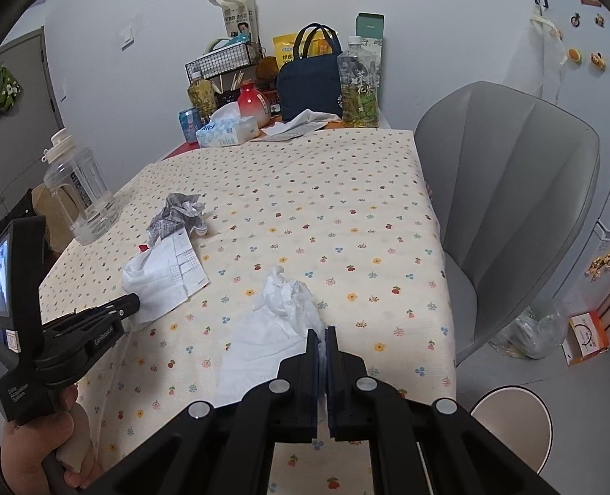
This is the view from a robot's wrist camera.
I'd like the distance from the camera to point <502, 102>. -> 15.2 in
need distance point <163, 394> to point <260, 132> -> 25.5 in
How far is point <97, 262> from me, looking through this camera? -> 12.5 in
